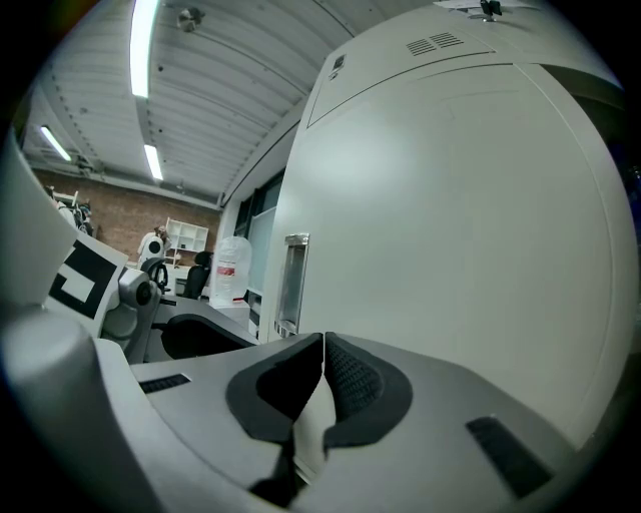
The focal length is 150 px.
**Question:** For this photo, is the handle at 290,286 or the jug at 230,271 closer to the camera?
**Answer:** the handle

**Question:** Distance, the door at 450,200 to the handle at 290,286?
**Answer:** approx. 5.8 in

**Question:** Quick check: how far is the jug at 230,271 from the spot at 278,142?
**Answer:** approx. 64.5 in

**Question:** From where this photo was taken, how far away is the door at 450,200?
**Answer:** approx. 2.6 in

**Question:** Depth-wise, the spot at 419,192 or the spot at 278,142: which comes first?
**Answer:** the spot at 419,192

**Question:** What is the true 3D distance from the spot at 379,264 to the spot at 314,283?
**Answer:** approx. 2.3 in

**Question:** How far is the spot at 225,149 away from the spot at 419,192?
**Answer:** approx. 120.8 in

**Question:** Not the pixel distance, the real one: how far is the spot at 214,225 from the spot at 383,286?
**Answer:** approx. 193.2 in

